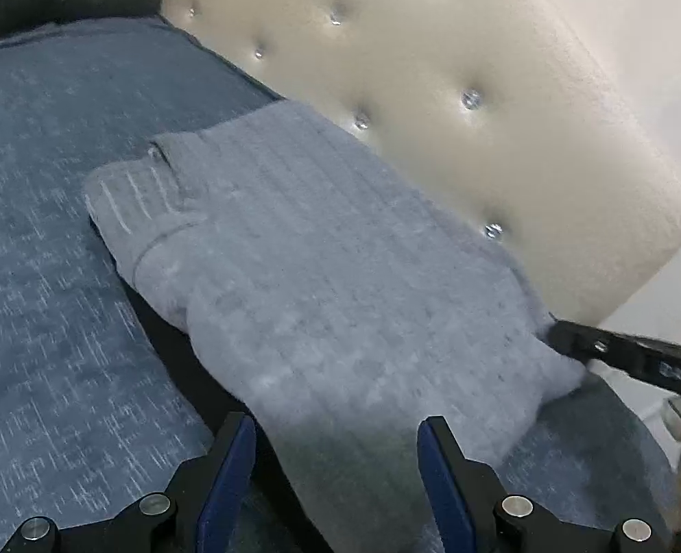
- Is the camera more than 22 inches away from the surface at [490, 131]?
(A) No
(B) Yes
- (A) No
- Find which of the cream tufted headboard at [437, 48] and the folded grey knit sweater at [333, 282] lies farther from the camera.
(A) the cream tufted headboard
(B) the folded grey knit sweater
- (A) the cream tufted headboard
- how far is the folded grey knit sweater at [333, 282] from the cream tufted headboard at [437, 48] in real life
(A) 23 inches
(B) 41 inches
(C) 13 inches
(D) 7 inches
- (C) 13 inches
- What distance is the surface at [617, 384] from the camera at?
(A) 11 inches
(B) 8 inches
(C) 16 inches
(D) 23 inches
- (C) 16 inches
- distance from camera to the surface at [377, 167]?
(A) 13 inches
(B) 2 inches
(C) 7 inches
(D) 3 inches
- (A) 13 inches
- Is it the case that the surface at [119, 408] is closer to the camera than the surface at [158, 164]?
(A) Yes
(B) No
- (A) Yes
